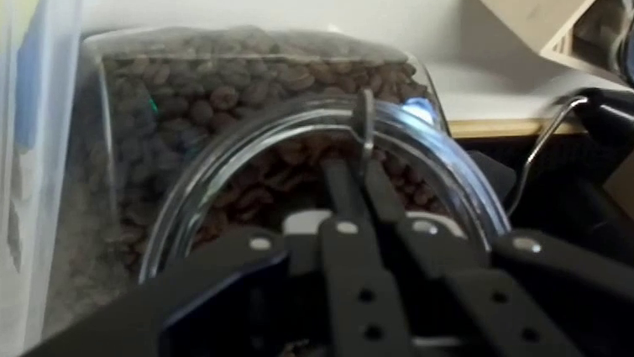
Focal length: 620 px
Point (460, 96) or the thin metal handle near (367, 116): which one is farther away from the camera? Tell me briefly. I'd go with point (460, 96).
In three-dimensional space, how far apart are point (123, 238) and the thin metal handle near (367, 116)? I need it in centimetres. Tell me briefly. Around 8.2 cm.
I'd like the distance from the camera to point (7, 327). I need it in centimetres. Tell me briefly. 28.1 cm, roughly.
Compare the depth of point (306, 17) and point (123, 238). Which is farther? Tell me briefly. I'd go with point (306, 17).
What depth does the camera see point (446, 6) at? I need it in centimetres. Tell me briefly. 32.3 cm, roughly.
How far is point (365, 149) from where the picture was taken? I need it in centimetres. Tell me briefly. Estimated at 17.4 cm.
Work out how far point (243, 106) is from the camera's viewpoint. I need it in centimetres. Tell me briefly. The camera is 19.8 cm from point (243, 106).
